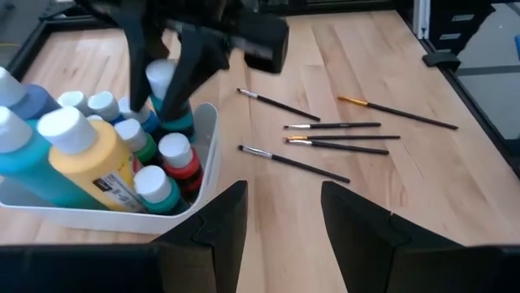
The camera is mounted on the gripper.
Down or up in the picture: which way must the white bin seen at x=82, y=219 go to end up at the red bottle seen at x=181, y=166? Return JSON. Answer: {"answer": "up"}
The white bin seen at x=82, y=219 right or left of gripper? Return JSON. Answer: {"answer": "left"}
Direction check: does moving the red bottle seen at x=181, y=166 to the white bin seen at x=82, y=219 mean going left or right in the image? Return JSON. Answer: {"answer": "left"}
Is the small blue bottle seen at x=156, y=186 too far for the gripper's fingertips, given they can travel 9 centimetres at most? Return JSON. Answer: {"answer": true}
